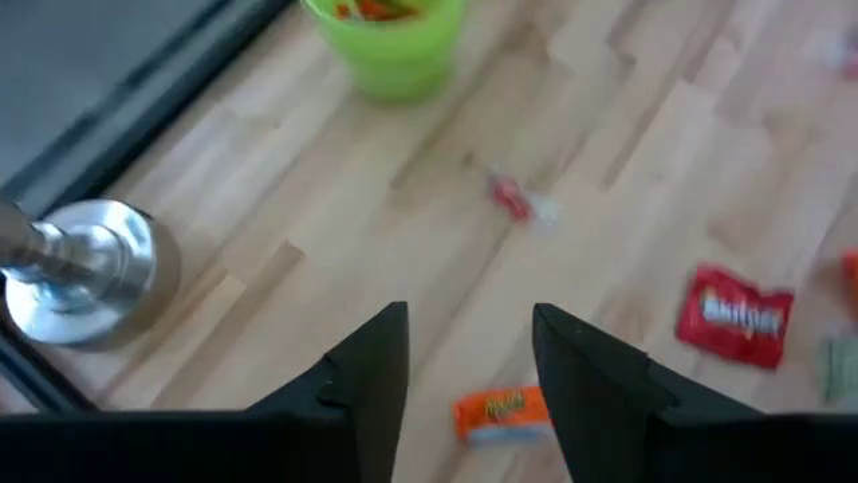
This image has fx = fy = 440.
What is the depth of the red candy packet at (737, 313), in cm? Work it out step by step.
Real size ~ 6.3 cm
Endpoints: (723, 355), (748, 284)
Apparent size = sqrt((748 - 723)**2 + (355 - 284)**2) = 75 px
Depth = focal length * real size / apparent size = 440 * 6.3 / 75 = 37.0 cm
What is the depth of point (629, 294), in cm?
37.2
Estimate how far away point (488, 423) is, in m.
0.33
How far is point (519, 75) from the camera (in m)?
0.45
